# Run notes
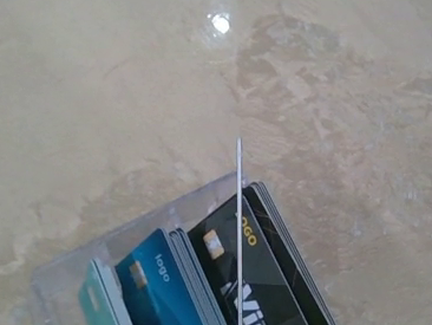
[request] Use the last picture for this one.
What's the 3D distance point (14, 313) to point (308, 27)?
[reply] 24.4 cm.
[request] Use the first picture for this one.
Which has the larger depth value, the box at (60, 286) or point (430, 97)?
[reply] Point (430, 97).
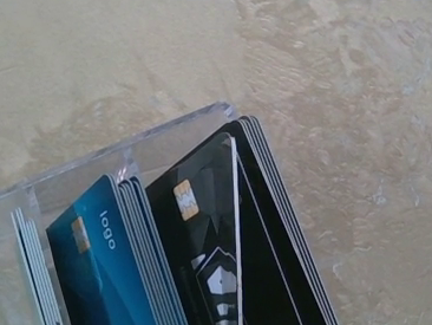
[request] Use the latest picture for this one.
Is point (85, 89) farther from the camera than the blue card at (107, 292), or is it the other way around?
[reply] Point (85, 89).
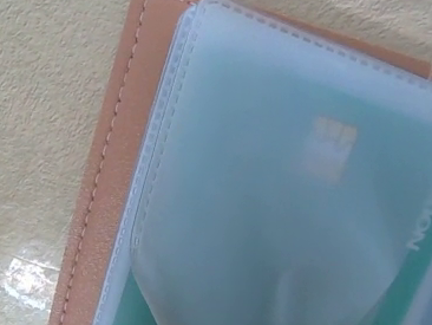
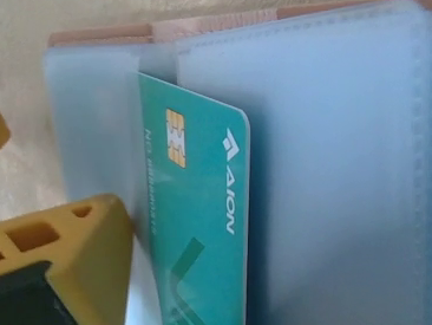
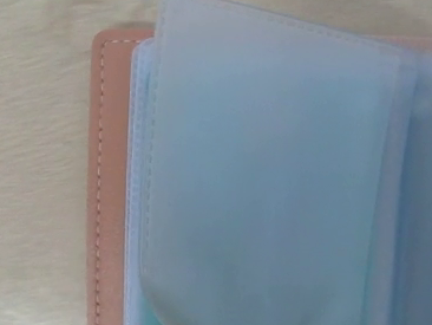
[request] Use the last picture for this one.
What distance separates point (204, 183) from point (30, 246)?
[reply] 5.4 cm.
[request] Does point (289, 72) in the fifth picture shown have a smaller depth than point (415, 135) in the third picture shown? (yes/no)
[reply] No.
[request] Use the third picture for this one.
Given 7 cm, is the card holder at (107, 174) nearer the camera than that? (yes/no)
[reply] No.
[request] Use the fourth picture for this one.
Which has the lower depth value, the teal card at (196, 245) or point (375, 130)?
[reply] Point (375, 130).
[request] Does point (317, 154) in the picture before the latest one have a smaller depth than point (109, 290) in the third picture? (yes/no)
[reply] Yes.
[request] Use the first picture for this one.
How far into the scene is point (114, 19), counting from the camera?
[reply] 31.0 cm.
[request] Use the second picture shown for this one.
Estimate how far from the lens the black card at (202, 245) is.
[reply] 12.8 cm.
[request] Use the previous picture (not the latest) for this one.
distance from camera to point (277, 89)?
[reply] 7.7 cm.
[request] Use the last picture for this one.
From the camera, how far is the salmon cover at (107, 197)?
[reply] 12.3 cm.
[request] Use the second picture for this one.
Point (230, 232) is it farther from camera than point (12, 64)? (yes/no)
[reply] No.
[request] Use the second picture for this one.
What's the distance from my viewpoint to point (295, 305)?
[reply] 11.5 cm.
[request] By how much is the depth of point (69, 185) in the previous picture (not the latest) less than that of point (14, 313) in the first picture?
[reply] 7.6 cm.
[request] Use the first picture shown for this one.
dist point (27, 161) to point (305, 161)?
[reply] 15.9 cm.
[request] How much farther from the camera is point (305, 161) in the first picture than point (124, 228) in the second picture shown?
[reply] 13.7 cm.
